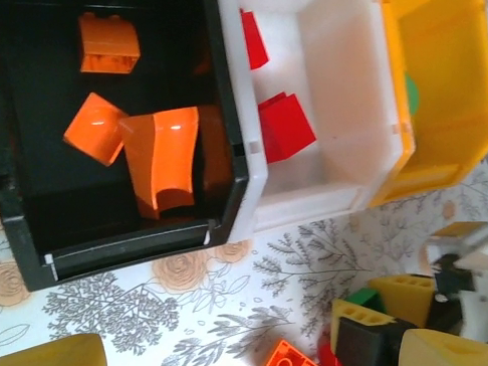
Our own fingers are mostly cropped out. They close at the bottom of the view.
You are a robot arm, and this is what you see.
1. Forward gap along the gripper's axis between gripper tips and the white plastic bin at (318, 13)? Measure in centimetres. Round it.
26 cm.
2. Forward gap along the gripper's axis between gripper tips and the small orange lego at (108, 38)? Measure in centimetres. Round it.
18 cm.
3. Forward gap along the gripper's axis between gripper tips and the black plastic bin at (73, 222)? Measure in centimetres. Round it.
14 cm.
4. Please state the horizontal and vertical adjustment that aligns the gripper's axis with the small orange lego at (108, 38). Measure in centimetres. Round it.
In gripper coordinates, pointing the fingers straight at the small orange lego at (108, 38) calls for a shift of 8 cm left and 6 cm up.
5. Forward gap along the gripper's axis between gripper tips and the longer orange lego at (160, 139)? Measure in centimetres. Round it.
15 cm.
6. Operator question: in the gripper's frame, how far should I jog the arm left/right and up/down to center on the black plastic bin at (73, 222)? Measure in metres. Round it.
Aligning the claw with the black plastic bin at (73, 222) in the gripper frame takes 0.11 m left and 0.04 m down.
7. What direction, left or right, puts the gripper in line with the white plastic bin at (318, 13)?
Right, no doubt.
